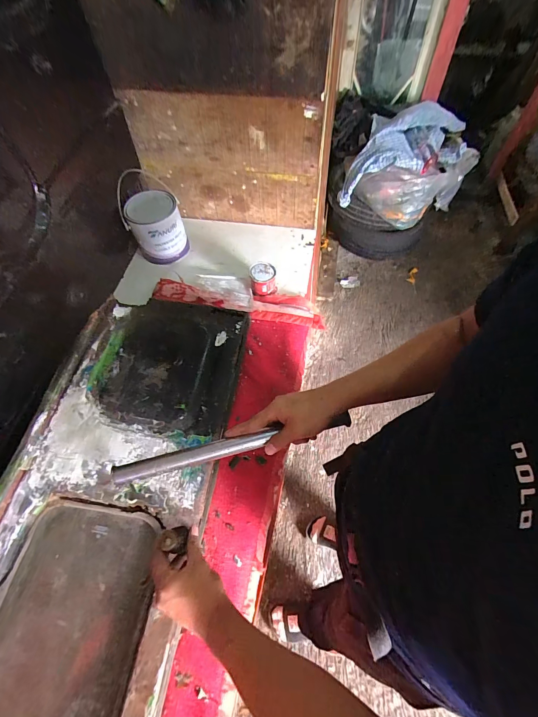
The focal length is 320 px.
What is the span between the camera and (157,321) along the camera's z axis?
0.771 metres

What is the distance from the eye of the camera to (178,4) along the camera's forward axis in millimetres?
614

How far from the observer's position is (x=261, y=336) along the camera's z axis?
0.828 meters

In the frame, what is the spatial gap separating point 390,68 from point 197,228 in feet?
6.149

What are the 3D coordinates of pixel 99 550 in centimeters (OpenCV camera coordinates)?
(-29.9, 34.0, 56.1)

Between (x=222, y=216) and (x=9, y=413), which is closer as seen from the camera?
(x=9, y=413)

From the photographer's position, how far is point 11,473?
23.52 inches

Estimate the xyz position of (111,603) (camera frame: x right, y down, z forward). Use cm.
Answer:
(-26.2, 40.7, 52.7)

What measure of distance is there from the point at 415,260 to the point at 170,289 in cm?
163.1

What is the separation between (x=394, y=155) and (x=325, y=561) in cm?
168.8

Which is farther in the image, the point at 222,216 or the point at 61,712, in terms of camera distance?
the point at 222,216

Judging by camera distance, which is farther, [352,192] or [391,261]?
[391,261]

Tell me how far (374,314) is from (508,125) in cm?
141.5

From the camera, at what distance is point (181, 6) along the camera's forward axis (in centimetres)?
61.5

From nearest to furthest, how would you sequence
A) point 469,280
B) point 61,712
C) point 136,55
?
point 61,712 < point 136,55 < point 469,280

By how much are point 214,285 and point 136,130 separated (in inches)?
18.13

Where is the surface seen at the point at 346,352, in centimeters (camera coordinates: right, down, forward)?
(38.2, -3.0, 155.8)

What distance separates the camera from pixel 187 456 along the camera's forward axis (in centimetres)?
43.3

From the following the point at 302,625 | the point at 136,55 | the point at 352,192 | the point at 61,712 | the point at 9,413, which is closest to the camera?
the point at 61,712

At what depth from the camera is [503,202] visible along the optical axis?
6.351ft

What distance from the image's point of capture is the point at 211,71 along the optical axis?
767 millimetres

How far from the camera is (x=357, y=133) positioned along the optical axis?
1557 millimetres

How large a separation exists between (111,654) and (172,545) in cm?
24.8
